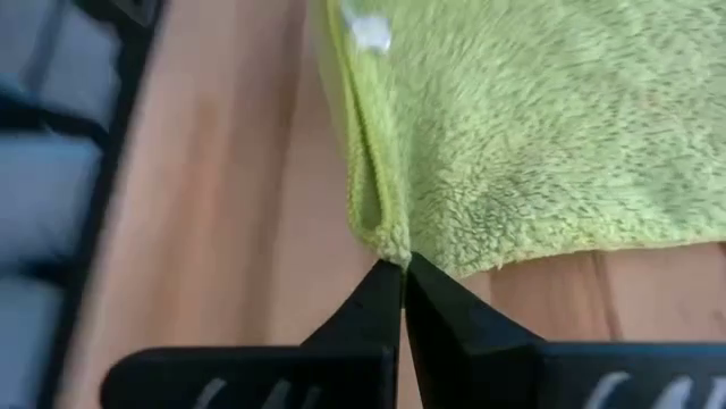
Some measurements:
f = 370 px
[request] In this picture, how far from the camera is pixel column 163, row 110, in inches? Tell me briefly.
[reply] From the lens, pixel column 163, row 110 is about 7.7in away.
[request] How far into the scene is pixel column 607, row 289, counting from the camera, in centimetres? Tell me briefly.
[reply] Along the camera's viewing axis, pixel column 607, row 289 is 13.0cm out.
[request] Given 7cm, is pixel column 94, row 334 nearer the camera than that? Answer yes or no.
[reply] no
